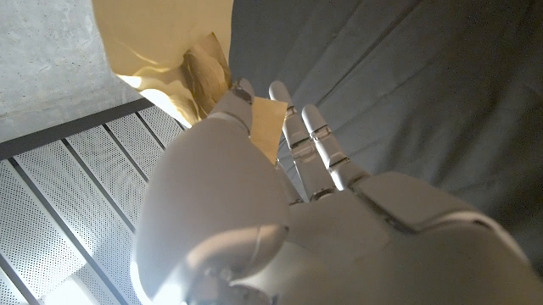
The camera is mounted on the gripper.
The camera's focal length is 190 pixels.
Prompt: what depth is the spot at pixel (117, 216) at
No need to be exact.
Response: About 100 centimeters.

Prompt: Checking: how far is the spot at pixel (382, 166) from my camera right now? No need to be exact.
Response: About 57 centimeters.

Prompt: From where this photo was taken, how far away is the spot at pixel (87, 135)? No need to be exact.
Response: About 108 centimeters.

